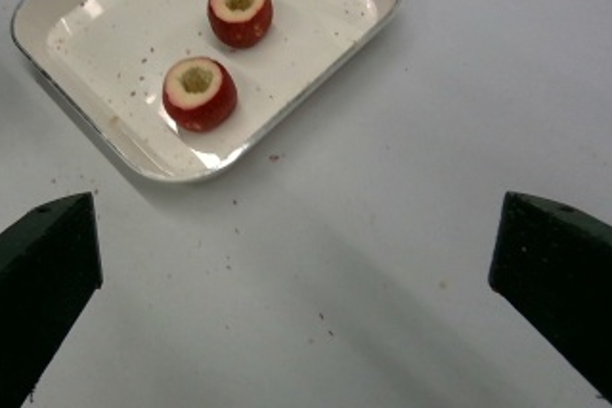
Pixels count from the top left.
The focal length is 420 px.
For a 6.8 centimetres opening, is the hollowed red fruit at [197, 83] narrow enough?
yep

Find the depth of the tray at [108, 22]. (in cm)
21.9 centimetres

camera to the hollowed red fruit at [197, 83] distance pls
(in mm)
174 millimetres

